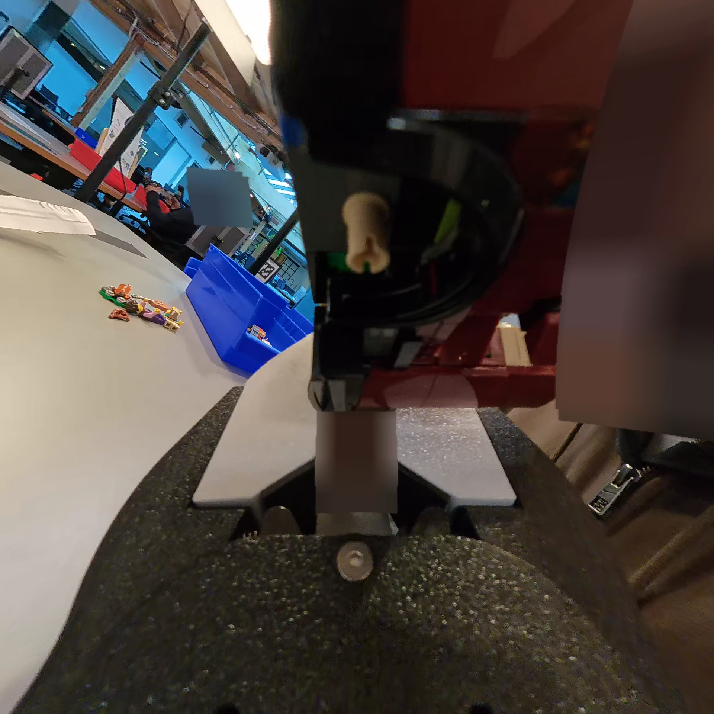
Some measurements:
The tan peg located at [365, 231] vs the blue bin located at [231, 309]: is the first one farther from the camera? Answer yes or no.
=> no
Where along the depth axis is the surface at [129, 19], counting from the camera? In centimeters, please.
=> 467.1 centimeters
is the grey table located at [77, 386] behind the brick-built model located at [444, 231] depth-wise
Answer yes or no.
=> yes
